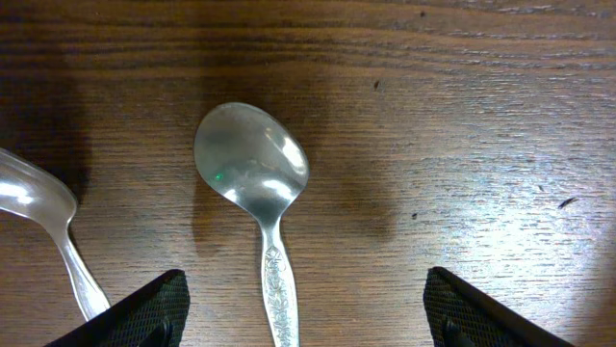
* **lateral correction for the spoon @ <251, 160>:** left
